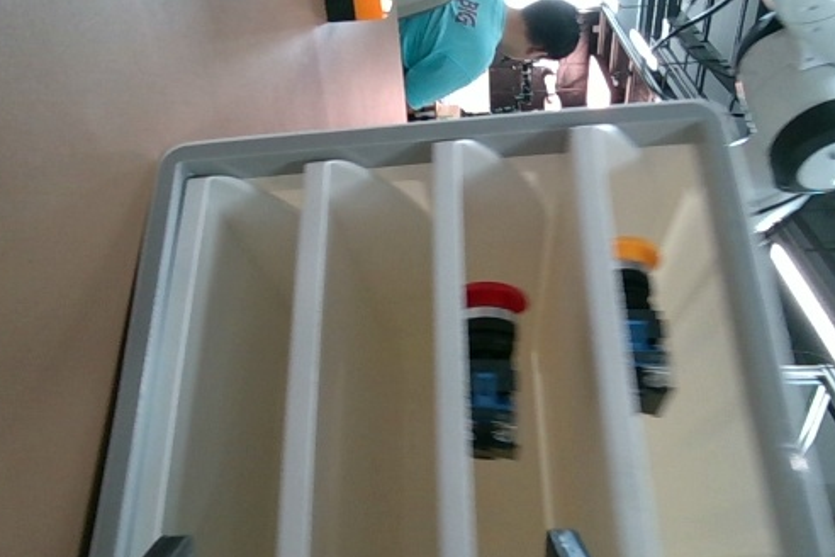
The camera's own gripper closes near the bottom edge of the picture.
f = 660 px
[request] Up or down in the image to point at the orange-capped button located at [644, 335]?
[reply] up
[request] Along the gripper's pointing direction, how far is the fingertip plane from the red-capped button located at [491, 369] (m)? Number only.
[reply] 0.129
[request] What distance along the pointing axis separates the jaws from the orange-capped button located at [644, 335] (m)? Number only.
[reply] 0.125
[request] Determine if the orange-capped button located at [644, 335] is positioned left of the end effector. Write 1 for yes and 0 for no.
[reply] 0
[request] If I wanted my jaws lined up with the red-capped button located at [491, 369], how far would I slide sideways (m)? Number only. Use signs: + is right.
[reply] +0.044
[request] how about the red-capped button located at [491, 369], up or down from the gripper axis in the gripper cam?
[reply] up
